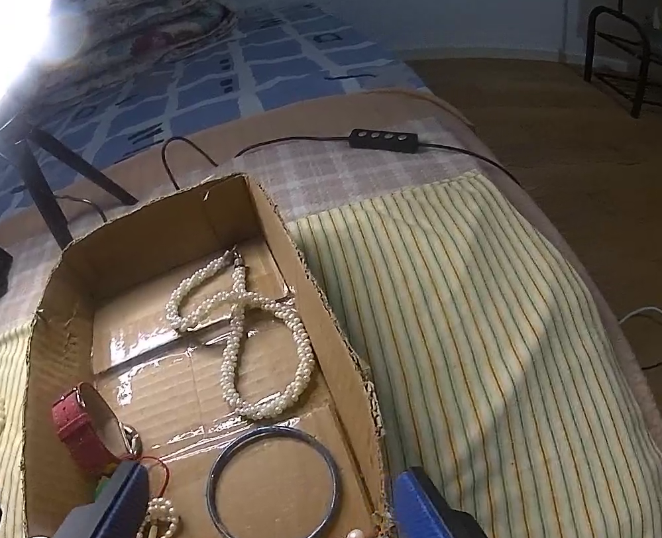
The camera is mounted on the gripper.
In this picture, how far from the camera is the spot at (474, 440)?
about 19.7 cm
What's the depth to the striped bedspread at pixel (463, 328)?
about 24.4 cm
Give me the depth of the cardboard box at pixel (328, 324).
about 19.5 cm
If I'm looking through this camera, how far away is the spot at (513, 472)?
about 18.4 cm
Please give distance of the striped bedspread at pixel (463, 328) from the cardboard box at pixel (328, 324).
about 9.8 cm
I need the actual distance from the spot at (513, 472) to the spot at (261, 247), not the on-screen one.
about 23.4 cm
